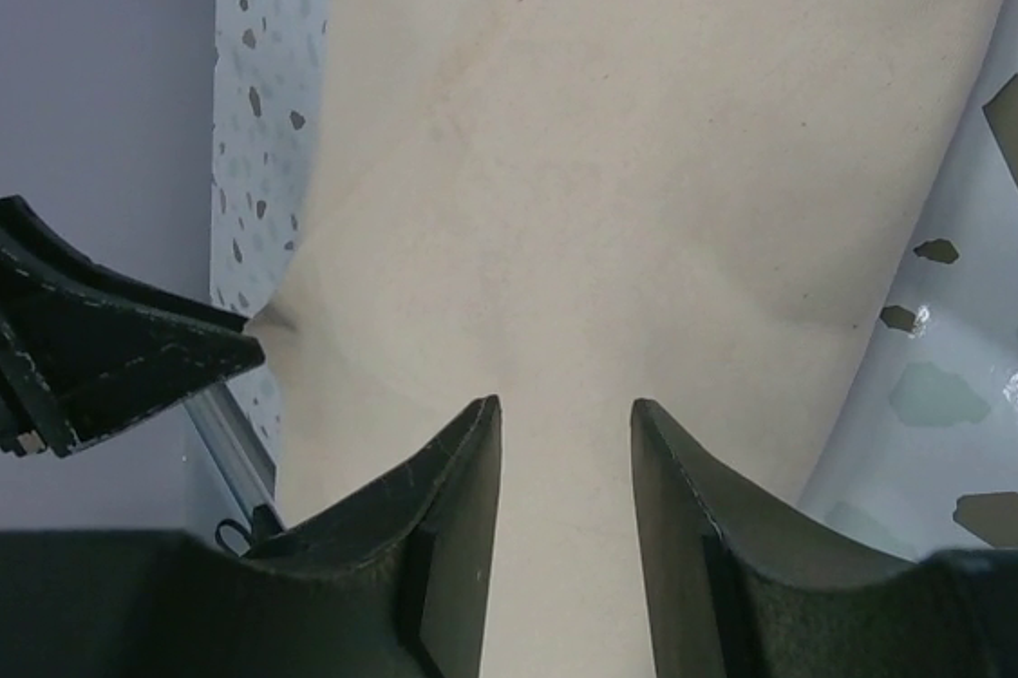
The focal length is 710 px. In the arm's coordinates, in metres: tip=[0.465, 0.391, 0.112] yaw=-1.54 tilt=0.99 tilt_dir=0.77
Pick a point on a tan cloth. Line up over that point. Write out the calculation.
Tan cloth: at (659, 199)
Spot straight below the gripper: (770, 350)
Error right in the picture ~ -0.036 m
Error up in the picture ~ 0.042 m
Picture right, in the arm's axes = (cos(yaw), sin(yaw)) = (cos(-1.54), sin(-1.54)) = (0.031, -1.000)
Picture up, in the arm's axes = (-sin(yaw), cos(yaw)) = (1.000, 0.031)
Move = error right * picture right + error up * picture up = -0.036 * (0.031, -1.000) + 0.042 * (1.000, 0.031) = (0.041, 0.037) m
New position = tip + move = (0.465, 0.391) + (0.041, 0.037) = (0.506, 0.428) m
Length of the move = sqrt(0.041**2 + 0.037**2) = 0.055 m
Lined up before the move (within 0.02 m)? 0.055 >= 0.02, so no
